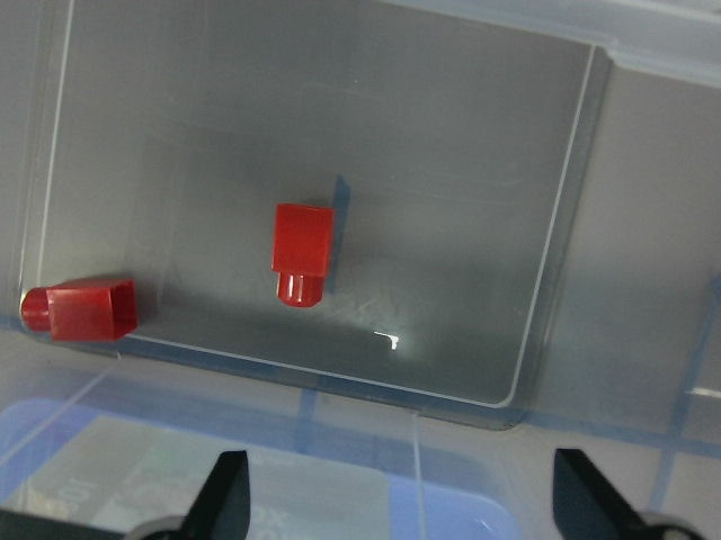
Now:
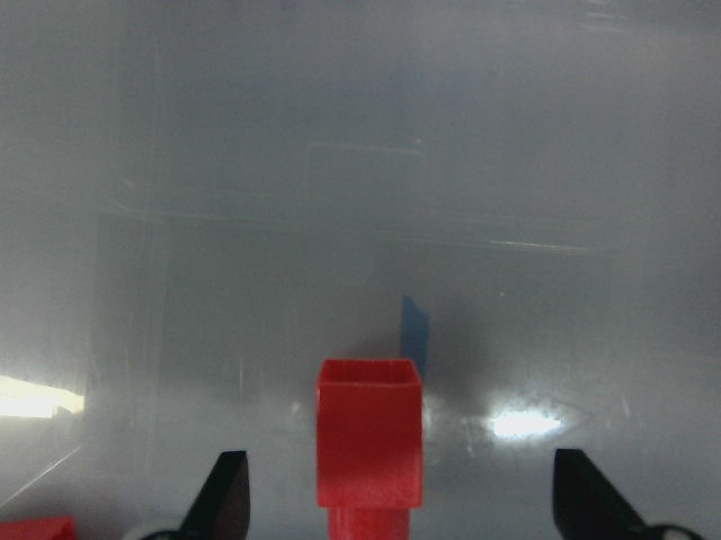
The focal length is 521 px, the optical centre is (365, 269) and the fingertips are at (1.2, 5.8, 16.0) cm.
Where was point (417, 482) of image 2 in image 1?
[326, 263]
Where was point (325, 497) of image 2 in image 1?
[277, 266]
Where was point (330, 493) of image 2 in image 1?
[280, 264]
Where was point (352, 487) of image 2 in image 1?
[291, 261]
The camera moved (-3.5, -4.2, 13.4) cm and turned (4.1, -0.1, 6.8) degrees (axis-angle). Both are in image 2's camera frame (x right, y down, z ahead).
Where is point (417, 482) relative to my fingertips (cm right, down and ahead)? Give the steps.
Match in image 1: (326, 263)
Lens distortion: small
Corrected for the turn = (326, 263) rotated by (-4.1, 0.1, -6.8) degrees = (329, 305)
Shift in y = 305 - 482 = -177 px
Pixels from centre = 305 - 269 = 36 px
Depth = (focal length * move down - pixels from centre * move ahead) / shift = (521 * (-4.2) - 36 * 13.4) / (-177) = (-2188.2 - 482.4) / (-177) = -2670.6 / (-177) = 15.1 cm
Right of the camera = (x - centre x) * depth / focal length = (417 - 365) * 15.1 / 521 = 1.5 cm
Down from the camera = (y - centre y) * depth / focal length = (482 - 269) * 15.1 / 521 = 6.2 cm
From the fingertips = (right, down, depth) - fingertips = (1.5, 6.2, 15.1) - (1.2, 5.8, 16.0) = (0.3, 0.4, -0.9) cm
Between the fingers? yes
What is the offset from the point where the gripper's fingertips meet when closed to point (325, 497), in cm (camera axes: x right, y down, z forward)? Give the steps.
Match in image 1: (277, 266)
Lens distortion: small
Corrected for the turn = (277, 266) rotated by (-4.1, 0.1, -6.8) degrees = (280, 314)
Shift in y = 314 - 497 = -183 px
Pixels from centre = 314 - 269 = 45 px
Depth = (focal length * move down - pixels from centre * move ahead) / shift = (521 * (-4.2) - 45 * 13.4) / (-183) = (-2188.2 - 603) / (-183) = -2791.2 / (-183) = 15.3 cm
Right of the camera = (x - centre x) * depth / focal length = (325 - 365) * 15.3 / 521 = -1.2 cm
Down from the camera = (y - centre y) * depth / focal length = (497 - 269) * 15.3 / 521 = 6.7 cm
From the fingertips = (right, down, depth) - fingertips = (-1.2, 6.7, 15.3) - (1.2, 5.8, 16.0) = (-2.4, 0.9, -0.7) cm
Between the fingers? maybe
